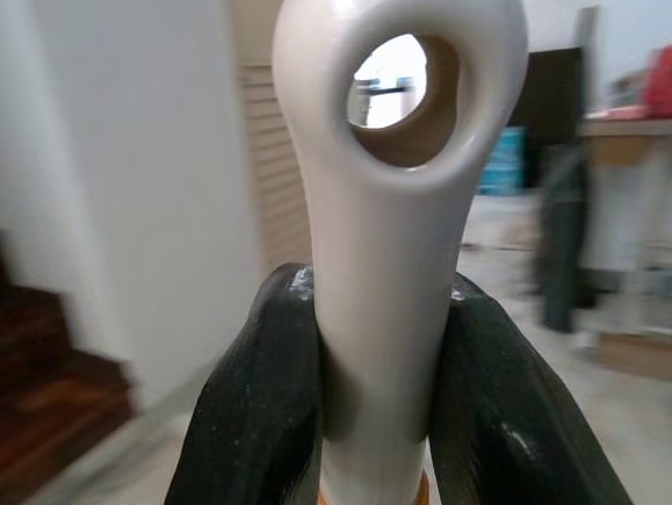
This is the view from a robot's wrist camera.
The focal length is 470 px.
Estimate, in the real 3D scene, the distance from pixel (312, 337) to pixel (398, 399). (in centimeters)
Approx. 1.8cm.
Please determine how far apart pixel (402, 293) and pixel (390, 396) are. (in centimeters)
Approx. 1.9cm.
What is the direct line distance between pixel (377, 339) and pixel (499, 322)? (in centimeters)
Approx. 2.0cm.
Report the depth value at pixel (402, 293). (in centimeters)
Approx. 6.3cm.
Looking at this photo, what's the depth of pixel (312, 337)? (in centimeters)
Approx. 6.7cm.
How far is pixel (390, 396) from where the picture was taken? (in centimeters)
Approx. 7.3cm.
